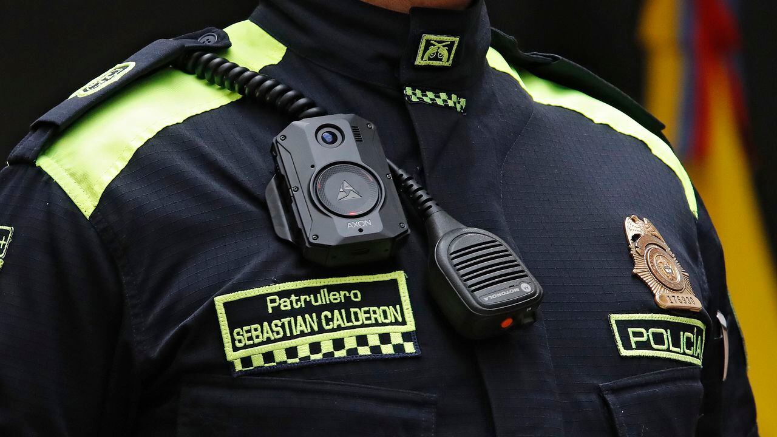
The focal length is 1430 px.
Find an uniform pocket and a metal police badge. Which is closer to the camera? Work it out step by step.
Uniform pocket: pixel (301, 409), depth ≈ 88.0 cm
Metal police badge: pixel (659, 267), depth ≈ 99.3 cm
Comparison: 88.0 < 99.3
Closer: uniform pocket
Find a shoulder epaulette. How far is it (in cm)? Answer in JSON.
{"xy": [113, 86], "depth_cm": 94.8}
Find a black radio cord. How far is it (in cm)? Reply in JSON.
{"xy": [289, 107], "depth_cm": 95.0}
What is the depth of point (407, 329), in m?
0.900
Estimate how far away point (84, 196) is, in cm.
91.0
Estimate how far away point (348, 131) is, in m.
0.928
